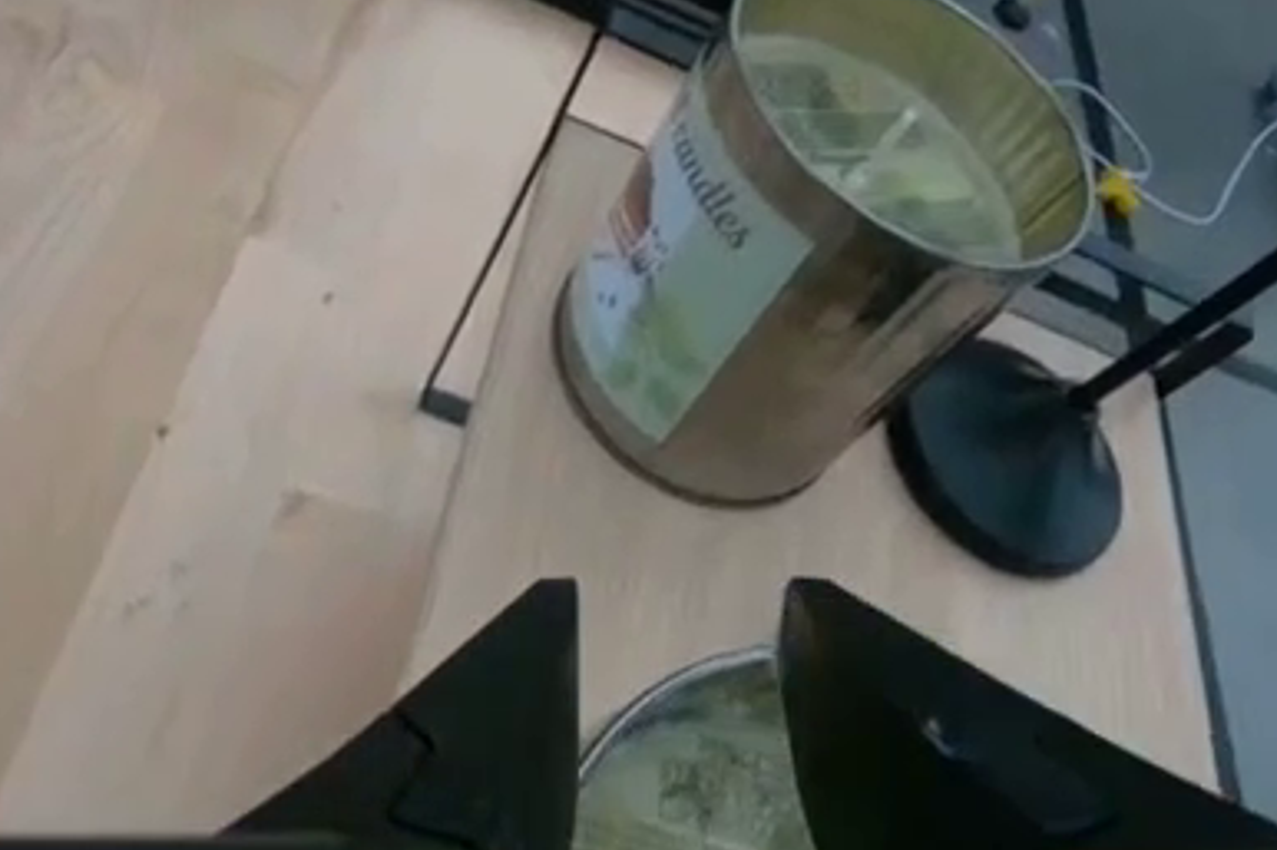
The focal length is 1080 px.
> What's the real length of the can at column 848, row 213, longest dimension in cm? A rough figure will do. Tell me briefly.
My estimate is 12 cm.
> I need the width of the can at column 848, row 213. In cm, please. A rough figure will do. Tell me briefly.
7 cm
